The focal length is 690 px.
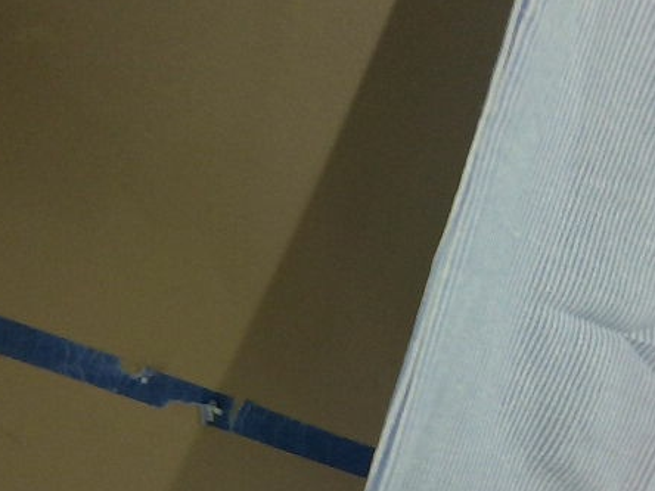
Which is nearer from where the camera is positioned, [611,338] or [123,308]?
[123,308]

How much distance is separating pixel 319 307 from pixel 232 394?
3.6 cm

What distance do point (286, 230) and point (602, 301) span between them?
102 mm

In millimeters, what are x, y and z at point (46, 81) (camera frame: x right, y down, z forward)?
(-74, -43, 177)

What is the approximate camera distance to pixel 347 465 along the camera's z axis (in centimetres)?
21.4

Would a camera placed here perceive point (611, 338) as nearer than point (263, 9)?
No

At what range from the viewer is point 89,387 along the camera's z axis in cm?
19.3

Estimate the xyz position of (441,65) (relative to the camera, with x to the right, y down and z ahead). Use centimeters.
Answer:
(3.3, -5.3, 20.0)

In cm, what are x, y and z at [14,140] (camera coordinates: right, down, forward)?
(-8.3, -2.8, 17.8)

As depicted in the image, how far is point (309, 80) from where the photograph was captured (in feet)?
0.632

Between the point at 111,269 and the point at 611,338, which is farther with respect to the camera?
the point at 611,338

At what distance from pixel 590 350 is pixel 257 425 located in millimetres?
105

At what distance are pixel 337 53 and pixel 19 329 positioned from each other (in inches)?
4.58

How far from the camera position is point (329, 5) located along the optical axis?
190mm

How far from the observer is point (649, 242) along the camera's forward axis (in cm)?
22.0

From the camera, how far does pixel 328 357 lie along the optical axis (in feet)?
0.683

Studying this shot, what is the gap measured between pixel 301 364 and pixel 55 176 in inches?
3.48

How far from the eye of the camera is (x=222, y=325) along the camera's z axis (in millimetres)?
199

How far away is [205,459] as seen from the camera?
0.670 ft

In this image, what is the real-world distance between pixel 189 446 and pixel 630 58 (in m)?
0.178

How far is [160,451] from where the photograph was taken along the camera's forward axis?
0.201 meters
